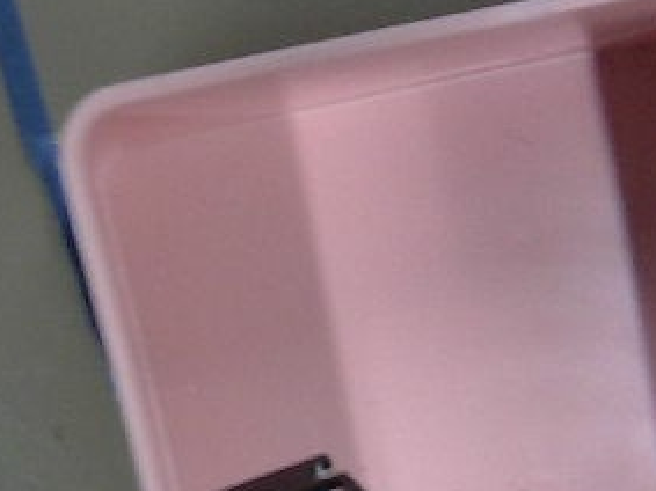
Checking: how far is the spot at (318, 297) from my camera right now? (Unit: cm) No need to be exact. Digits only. 33
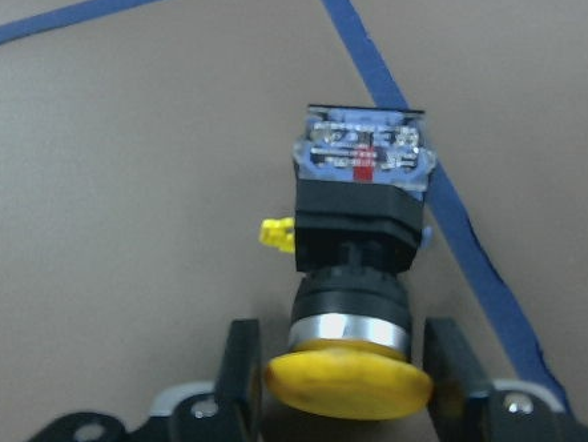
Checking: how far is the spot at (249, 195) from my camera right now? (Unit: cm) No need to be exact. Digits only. 19
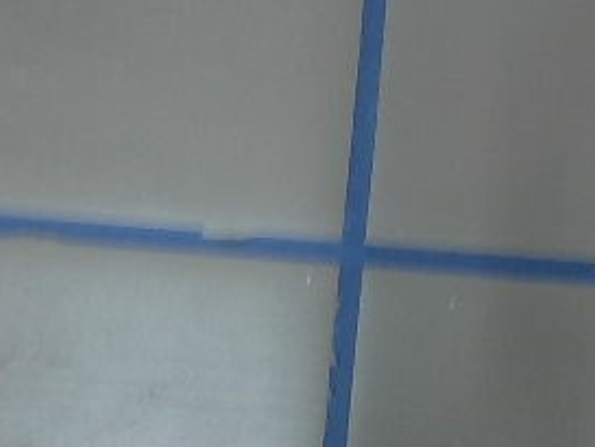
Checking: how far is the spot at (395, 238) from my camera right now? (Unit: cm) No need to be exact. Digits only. 43
